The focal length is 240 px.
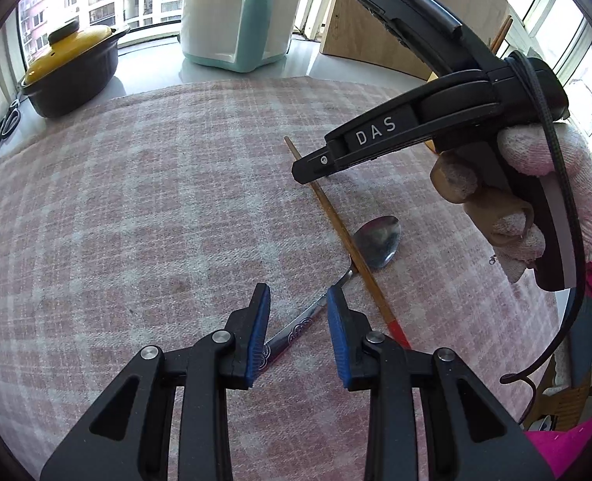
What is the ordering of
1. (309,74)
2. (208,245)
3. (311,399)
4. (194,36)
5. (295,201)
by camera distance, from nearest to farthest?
(311,399) < (208,245) < (295,201) < (194,36) < (309,74)

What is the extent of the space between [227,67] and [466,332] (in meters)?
0.398

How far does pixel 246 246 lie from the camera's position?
15.8 centimetres

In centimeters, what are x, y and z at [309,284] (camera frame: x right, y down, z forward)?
(0.9, 2.9, 15.7)

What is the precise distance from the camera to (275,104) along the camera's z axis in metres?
0.230

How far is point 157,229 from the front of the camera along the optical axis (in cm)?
14.7

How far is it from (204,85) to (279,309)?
0.844 feet

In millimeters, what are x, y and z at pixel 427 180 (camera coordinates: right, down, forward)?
(149, -67, 237)

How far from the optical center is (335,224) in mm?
180

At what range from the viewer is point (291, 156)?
0.660 feet

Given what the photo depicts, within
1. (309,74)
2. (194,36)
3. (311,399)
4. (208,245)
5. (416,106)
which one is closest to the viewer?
(416,106)

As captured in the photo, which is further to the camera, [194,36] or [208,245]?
[194,36]

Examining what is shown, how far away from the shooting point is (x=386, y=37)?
32.6 centimetres

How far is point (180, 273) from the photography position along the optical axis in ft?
0.459

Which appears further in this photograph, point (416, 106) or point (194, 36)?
point (194, 36)

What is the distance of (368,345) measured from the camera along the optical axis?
2.95 inches

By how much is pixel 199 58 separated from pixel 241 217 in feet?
0.824

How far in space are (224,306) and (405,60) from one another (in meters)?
0.577

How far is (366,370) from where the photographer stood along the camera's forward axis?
0.068m

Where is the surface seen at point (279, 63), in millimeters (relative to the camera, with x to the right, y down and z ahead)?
(-25, -264, 286)

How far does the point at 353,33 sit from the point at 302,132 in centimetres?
30.9

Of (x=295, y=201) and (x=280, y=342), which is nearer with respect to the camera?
(x=280, y=342)

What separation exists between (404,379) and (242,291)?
110 mm
